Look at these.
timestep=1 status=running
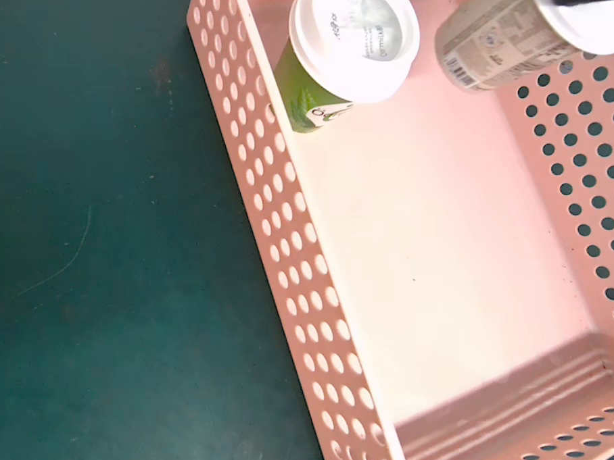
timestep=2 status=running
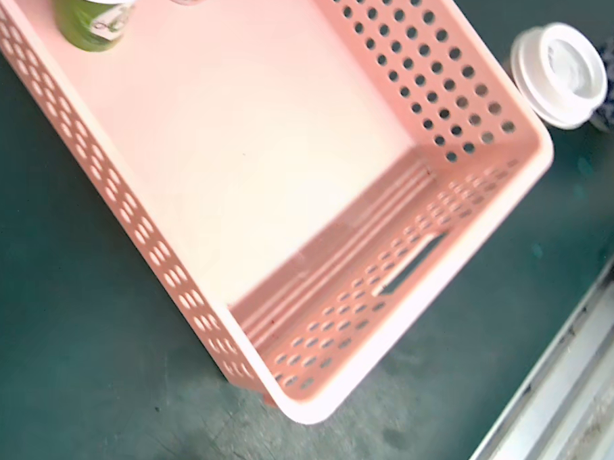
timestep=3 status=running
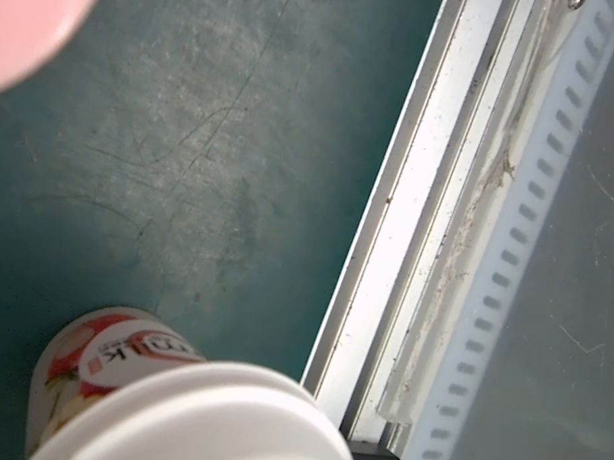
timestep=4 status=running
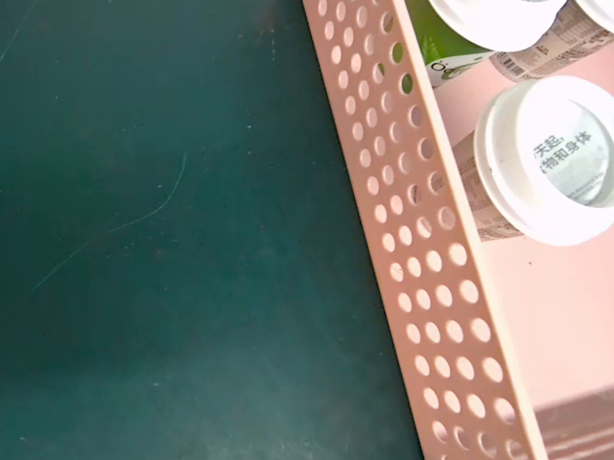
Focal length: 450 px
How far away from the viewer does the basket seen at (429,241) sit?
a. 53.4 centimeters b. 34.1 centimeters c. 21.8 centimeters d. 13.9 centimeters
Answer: c. 21.8 centimeters
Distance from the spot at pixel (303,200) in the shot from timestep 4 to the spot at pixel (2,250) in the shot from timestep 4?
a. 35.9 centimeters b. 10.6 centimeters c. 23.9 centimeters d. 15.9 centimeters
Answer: d. 15.9 centimeters
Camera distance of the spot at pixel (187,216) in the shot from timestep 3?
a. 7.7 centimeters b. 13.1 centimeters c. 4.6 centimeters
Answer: b. 13.1 centimeters
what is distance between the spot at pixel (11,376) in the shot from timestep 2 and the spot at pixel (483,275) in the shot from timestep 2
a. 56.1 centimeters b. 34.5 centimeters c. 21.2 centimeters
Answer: b. 34.5 centimeters
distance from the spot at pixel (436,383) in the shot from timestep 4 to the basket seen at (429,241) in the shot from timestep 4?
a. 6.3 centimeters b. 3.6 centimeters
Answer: a. 6.3 centimeters
